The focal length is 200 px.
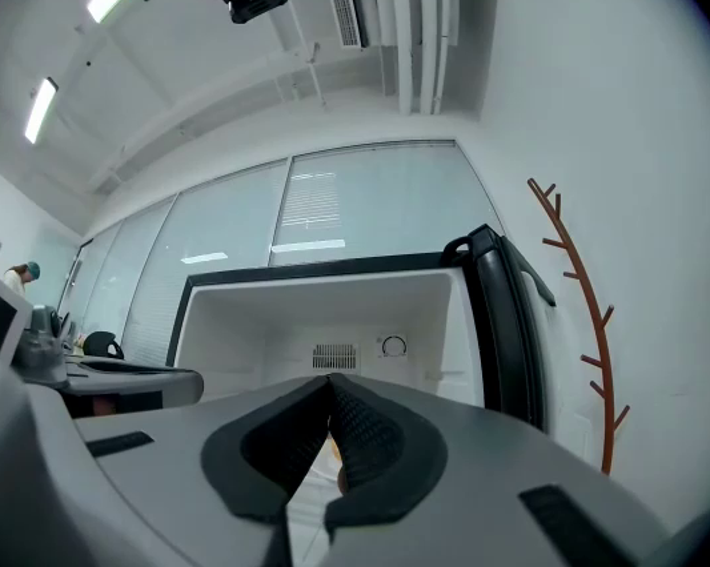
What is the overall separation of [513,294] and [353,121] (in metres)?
1.55

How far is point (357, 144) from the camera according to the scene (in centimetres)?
106.3

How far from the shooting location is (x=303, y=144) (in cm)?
115.0

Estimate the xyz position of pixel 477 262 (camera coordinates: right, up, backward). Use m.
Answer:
(0.120, 0.019, -0.182)

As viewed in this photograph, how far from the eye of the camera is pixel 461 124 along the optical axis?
105.2 centimetres

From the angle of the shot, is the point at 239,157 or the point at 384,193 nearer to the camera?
the point at 384,193

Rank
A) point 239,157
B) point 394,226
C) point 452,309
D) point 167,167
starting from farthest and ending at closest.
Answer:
point 167,167
point 239,157
point 394,226
point 452,309

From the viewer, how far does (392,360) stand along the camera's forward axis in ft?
1.21

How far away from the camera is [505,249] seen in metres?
0.17

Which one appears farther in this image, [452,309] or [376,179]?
[376,179]

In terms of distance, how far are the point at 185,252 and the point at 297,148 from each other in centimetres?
98.1

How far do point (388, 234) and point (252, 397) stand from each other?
809 millimetres

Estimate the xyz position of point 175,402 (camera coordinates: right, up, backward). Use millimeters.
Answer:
(-138, -97, -109)

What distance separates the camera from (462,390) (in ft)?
0.61

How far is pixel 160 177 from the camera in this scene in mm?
1426

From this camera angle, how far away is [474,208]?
0.82 m

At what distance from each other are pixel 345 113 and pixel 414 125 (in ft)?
1.82

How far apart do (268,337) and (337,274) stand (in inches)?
11.05

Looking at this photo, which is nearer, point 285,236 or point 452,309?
point 452,309

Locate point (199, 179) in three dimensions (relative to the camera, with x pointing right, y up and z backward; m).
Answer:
(-1.227, 0.835, -1.204)

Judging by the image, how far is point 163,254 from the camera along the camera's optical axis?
98.5 cm

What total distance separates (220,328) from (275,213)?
81.3cm

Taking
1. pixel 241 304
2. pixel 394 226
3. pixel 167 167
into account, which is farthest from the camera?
pixel 167 167
